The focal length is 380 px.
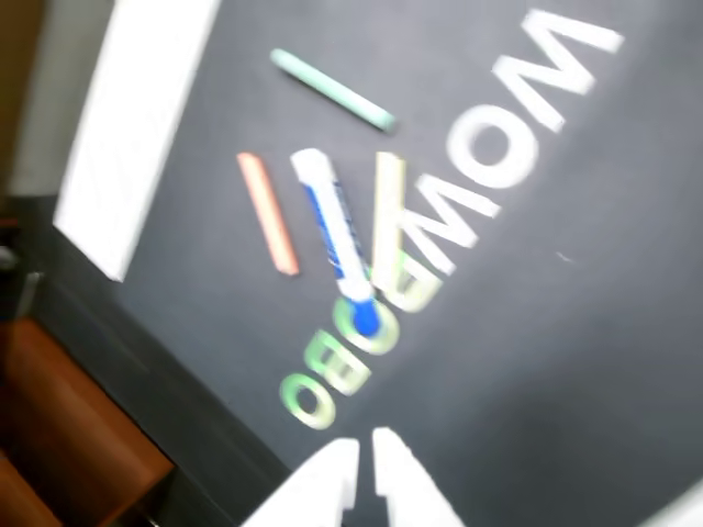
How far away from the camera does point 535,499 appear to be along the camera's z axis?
0.245 m

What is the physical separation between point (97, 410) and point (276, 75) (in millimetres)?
1418

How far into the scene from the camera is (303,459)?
0.304 m

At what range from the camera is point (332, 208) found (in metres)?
0.234

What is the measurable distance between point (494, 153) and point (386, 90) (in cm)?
7.2

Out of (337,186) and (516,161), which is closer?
(516,161)

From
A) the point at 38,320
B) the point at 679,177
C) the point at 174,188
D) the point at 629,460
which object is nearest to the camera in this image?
the point at 679,177

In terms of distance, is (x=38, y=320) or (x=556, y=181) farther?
(x=38, y=320)

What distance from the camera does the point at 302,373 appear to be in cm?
28.7

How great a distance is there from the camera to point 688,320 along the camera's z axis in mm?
195

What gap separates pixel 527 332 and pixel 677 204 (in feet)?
0.318

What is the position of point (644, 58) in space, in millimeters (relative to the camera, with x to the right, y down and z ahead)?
(140, -100, 178)

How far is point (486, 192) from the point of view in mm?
215

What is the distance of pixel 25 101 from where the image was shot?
1.126 ft

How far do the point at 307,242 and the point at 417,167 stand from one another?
0.089m

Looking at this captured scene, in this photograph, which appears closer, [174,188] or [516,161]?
[516,161]

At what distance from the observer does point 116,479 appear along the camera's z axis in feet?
4.201

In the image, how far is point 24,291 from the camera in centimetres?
126.5

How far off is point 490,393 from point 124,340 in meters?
1.271

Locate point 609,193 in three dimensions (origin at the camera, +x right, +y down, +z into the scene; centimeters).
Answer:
(13.3, -3.8, 19.6)

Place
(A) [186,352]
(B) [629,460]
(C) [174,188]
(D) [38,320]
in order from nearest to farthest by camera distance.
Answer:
1. (B) [629,460]
2. (C) [174,188]
3. (A) [186,352]
4. (D) [38,320]

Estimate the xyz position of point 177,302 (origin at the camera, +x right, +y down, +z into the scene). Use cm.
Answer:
(-14.1, 2.8, 31.4)

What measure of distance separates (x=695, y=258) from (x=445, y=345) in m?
0.136
